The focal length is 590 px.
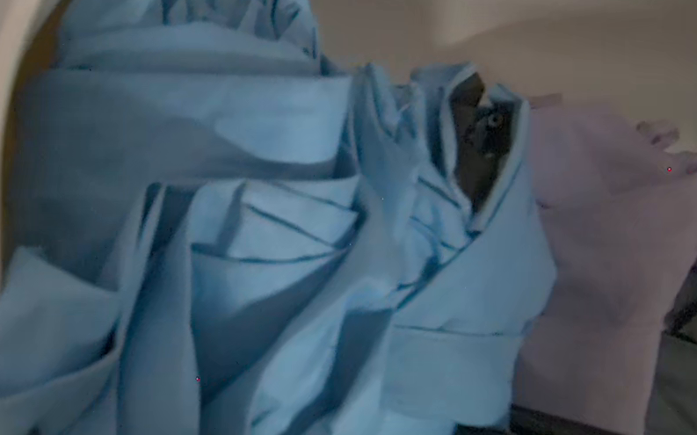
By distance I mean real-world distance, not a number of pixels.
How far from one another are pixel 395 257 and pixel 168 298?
0.04 m

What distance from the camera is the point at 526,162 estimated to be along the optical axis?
12.4cm

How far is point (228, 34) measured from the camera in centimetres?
9.9

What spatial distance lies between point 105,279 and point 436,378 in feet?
0.21

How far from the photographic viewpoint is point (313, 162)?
3.88 inches

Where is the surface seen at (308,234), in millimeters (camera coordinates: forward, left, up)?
(96, 7, -3)

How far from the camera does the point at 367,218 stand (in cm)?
10.1

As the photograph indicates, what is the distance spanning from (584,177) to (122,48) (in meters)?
0.11

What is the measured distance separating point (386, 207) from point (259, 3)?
0.130 ft

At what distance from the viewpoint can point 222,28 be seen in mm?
99

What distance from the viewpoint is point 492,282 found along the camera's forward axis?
121 mm

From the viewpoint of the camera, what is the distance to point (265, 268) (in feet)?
0.30

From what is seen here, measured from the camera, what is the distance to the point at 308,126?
97mm

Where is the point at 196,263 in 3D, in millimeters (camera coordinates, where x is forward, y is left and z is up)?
(88, 24, -6)

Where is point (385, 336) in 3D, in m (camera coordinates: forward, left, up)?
(0.102, -0.005, -0.018)

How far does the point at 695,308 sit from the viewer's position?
21.1 centimetres

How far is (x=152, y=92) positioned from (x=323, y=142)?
29 mm
